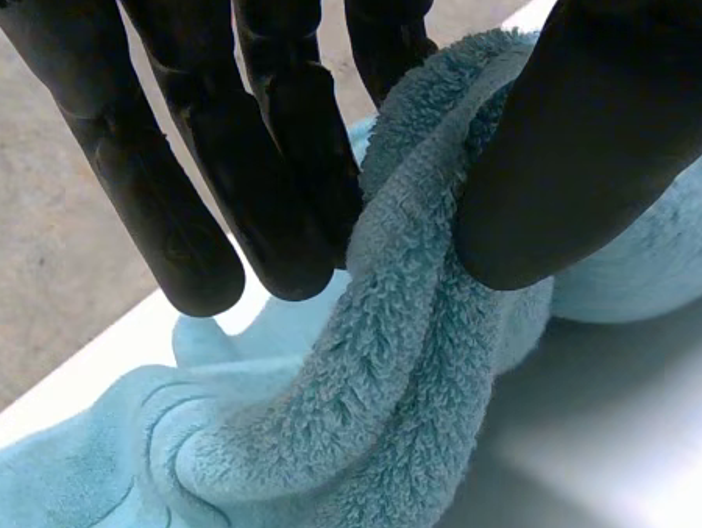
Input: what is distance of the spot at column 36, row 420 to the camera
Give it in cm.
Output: 58.3 cm
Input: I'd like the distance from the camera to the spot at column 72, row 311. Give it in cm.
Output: 68.2 cm
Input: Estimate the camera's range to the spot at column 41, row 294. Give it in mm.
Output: 666 mm
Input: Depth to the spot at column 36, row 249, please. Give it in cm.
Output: 65.7 cm
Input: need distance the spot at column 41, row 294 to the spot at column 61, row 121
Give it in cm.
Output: 18.5 cm
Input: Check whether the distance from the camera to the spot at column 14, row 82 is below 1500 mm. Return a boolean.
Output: true
